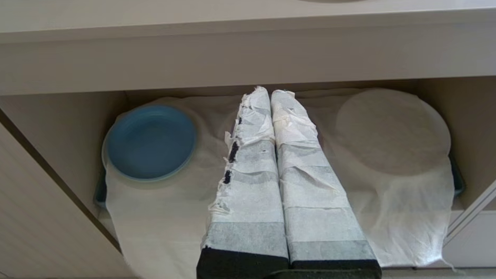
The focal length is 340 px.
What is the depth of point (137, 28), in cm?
35.8
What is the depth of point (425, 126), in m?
0.793
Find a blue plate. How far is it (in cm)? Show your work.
Position in the image: (151, 140)
Edge pixels: (118, 169), (185, 113)
Apparent size = √((185 - 118)² + (169 - 113)²) = 87 px
Real size ≈ 19.8 cm
Distance = focal length · real size / apparent size = 340 · 19.8 / 87 = 77.4 cm
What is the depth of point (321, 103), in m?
0.869
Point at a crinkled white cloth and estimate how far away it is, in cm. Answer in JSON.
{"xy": [167, 213], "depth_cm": 71.0}
